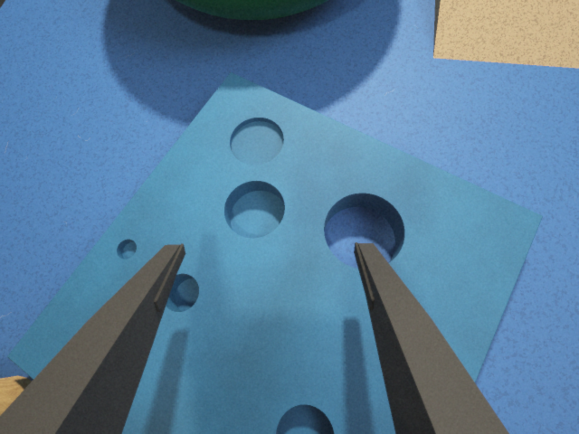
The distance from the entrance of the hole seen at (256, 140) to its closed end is 0.4cm.
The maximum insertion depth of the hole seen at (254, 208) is 1.5cm.
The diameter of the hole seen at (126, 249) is 1.2cm.
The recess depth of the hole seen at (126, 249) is 0.6cm.
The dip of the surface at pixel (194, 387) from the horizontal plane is 0 degrees.
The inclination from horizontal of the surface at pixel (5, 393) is 90 degrees.
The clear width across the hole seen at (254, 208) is 3.5cm.
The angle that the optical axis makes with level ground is 71 degrees.
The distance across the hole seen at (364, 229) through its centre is 4.4cm.
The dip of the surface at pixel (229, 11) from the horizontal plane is 59 degrees.
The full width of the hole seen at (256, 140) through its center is 3.4cm.
